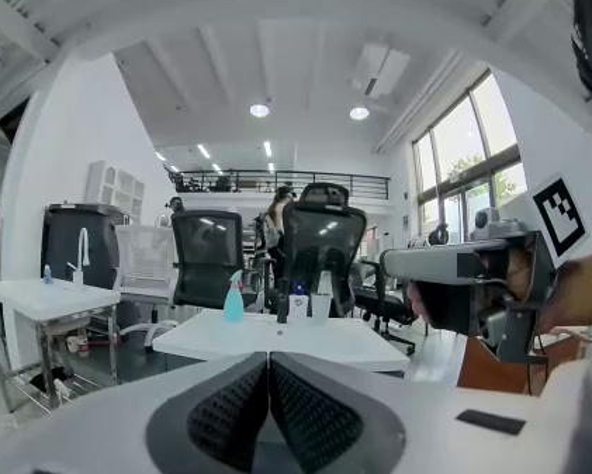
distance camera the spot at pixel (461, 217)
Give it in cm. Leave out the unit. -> 426.6
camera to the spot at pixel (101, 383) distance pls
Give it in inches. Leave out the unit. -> 26.9
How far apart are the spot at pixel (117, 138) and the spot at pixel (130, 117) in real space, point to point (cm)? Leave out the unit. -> 50.9
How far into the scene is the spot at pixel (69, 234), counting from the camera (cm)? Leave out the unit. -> 98.1
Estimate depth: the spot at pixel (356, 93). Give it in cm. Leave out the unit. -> 511.5
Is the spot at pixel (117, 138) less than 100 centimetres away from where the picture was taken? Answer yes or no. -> no
